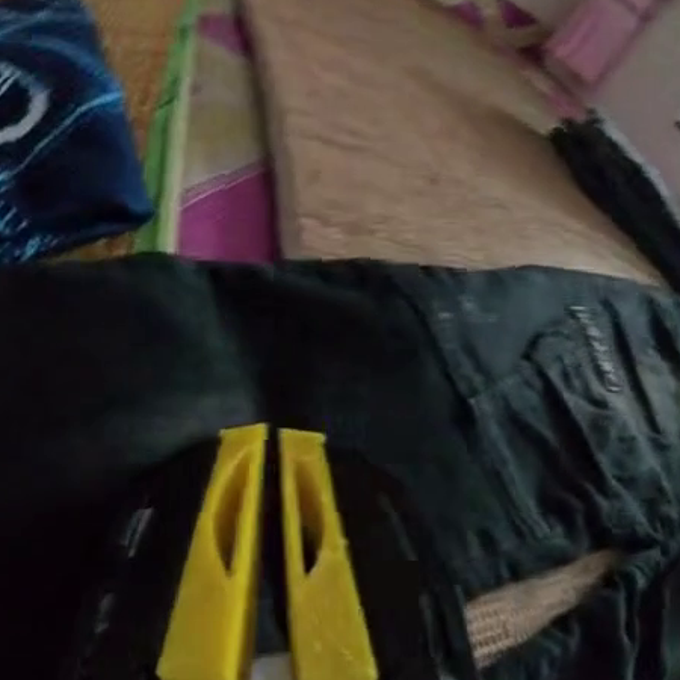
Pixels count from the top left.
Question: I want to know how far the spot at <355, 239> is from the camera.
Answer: about 28.7 cm

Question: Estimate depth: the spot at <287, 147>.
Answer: about 30.9 cm

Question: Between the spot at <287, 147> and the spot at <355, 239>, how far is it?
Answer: about 9.4 cm

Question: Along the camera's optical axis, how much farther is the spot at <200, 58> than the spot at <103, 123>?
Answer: about 19.2 cm

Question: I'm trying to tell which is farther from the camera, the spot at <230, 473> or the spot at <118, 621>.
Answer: the spot at <230, 473>

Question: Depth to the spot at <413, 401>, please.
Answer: about 22.0 cm

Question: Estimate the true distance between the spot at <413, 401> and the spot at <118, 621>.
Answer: about 18.2 cm

